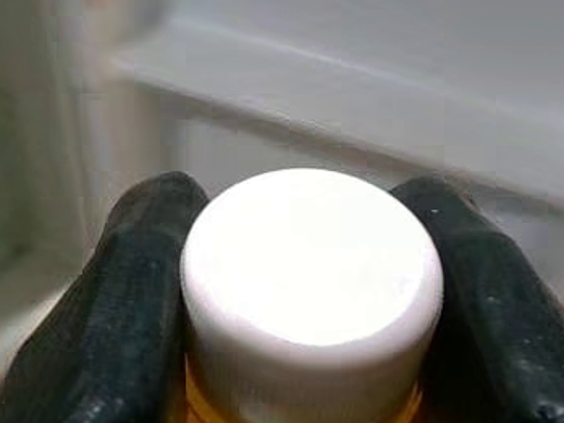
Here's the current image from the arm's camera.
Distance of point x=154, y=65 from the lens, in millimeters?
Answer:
Somewhere near 522 mm.
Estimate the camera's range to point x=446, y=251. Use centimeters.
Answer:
The camera is 7.4 cm from point x=446, y=251.
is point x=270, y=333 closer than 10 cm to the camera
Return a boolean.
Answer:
true
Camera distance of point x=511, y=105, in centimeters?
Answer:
It's 40.6 cm away.
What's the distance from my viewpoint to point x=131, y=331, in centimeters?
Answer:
Looks like 6.1 cm.
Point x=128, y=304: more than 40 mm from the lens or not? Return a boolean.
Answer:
true
